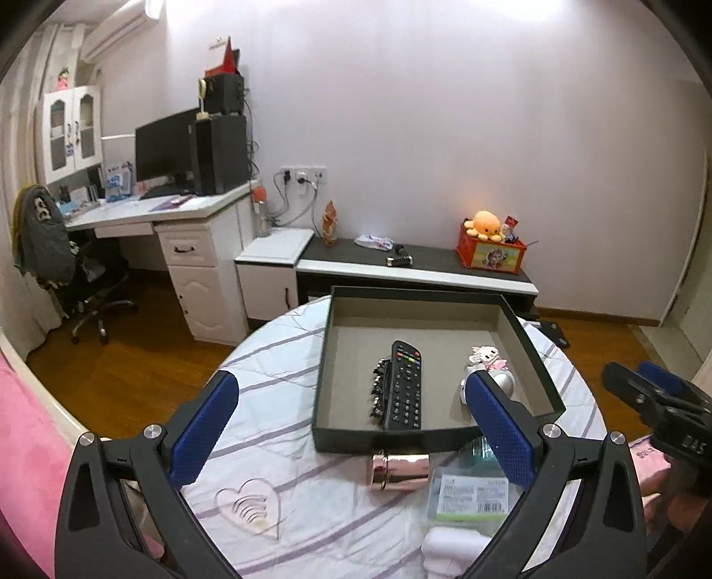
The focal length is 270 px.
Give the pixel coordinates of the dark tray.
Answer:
[326, 356]

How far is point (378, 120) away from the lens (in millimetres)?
1144

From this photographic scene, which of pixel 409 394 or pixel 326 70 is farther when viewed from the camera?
pixel 326 70

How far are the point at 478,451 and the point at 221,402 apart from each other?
9.27 inches

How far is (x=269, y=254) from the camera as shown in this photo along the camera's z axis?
48.96 inches

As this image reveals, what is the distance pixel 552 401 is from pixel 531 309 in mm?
1184

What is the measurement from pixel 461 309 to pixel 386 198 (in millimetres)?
1084

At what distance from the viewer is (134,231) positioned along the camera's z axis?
97.2cm

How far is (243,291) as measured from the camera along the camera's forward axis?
1300 millimetres

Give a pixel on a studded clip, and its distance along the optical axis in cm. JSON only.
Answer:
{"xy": [378, 391], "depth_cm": 30.5}

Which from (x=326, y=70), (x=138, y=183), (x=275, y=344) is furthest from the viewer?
(x=138, y=183)

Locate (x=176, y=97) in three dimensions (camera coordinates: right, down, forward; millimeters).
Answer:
(-1045, -1182, 1082)

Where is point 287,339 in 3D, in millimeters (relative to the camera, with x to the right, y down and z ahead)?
(-90, 67, 387)

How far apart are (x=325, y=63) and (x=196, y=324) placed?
4.850ft

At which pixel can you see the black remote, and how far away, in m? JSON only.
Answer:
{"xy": [404, 388], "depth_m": 0.298}

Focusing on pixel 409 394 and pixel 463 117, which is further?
pixel 463 117

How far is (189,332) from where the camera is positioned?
1381 mm

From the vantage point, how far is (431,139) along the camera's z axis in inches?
45.79

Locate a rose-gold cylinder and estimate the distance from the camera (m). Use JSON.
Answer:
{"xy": [399, 471], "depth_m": 0.198}

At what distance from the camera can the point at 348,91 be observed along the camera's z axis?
107.5 centimetres

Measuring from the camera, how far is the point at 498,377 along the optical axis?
0.28 meters
